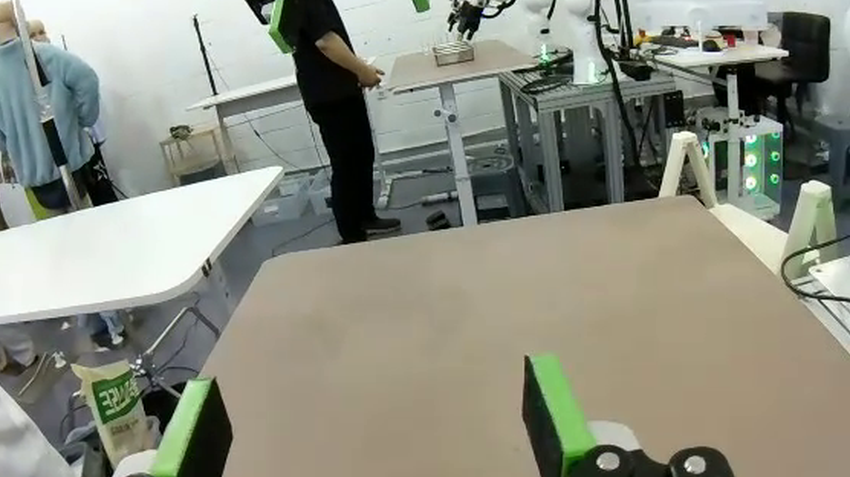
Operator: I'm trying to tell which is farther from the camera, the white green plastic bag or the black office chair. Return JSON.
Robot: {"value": "black office chair"}
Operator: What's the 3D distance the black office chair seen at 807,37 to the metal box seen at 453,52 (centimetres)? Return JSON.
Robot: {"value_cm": 204.8}
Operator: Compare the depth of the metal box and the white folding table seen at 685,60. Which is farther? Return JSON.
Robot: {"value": "metal box"}
